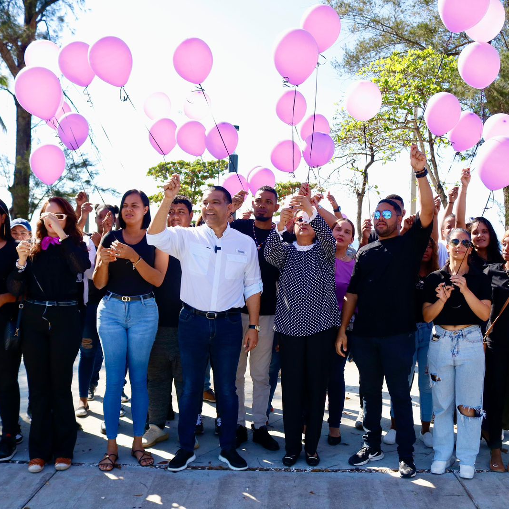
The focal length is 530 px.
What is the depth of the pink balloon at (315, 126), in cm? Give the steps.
Opposite edges: (299, 132), (329, 123)
True size ≈ 31.9 cm
Size in the image = √((329 − 299)² + (132 − 123)²) = 31 px
Depth = focal length × true size / size in the image = 530 × 31.9 / 31 = 545.4 cm
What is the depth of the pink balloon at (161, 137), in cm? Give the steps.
Opposite edges: (163, 118), (163, 155)
True size ≈ 40.1 cm
Size in the image = 155 − 118 = 37 px
Depth = focal length × true size / size in the image = 530 × 40.1 / 37 = 574.4 cm
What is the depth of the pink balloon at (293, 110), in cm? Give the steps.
Opposite edges: (291, 89), (291, 125)
True size ≈ 36.1 cm
Size in the image = 125 − 89 = 36 px
Depth = focal length × true size / size in the image = 530 × 36.1 / 36 = 531.5 cm
